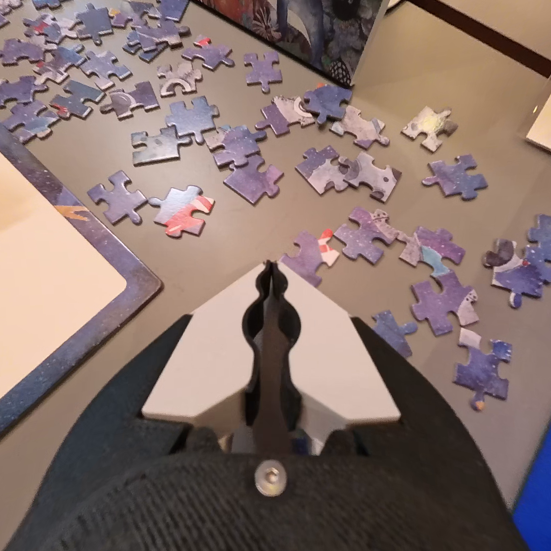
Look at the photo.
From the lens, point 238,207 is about 180 mm away.
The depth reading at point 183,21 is 239 mm.
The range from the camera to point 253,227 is 175 mm.
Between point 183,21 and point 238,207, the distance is 186 mm.
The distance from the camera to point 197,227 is 173 mm.
